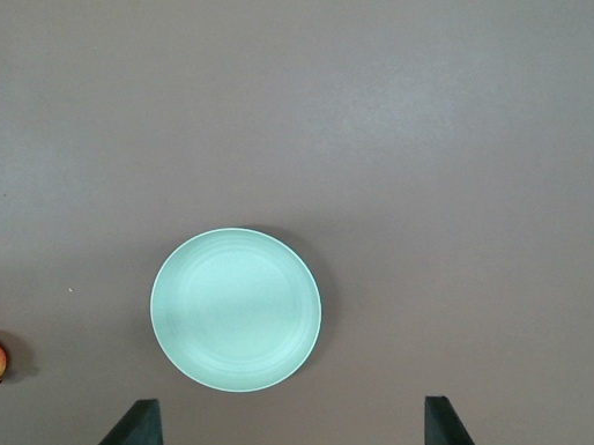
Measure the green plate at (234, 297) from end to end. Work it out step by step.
Real size ≈ 22.2 cm
Edge pixels: (176, 250), (295, 369)
Size in the image = √((295 − 176)² + (369 − 250)²) = 168 px
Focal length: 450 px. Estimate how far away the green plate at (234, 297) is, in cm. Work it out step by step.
Depth = focal length × real size / size in the image = 450 × 22.2 / 168 = 59.5 cm
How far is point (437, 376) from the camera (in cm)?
62.6
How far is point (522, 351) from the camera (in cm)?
61.8
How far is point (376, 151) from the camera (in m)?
0.574
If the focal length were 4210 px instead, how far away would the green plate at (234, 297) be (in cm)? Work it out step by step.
Depth = focal length × real size / size in the image = 4210 × 22.2 / 168 = 556.3 cm
